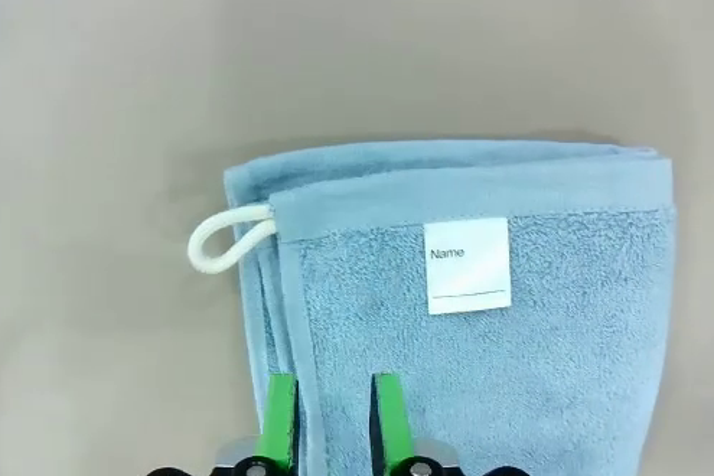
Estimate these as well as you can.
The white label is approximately 0.031 m in width.
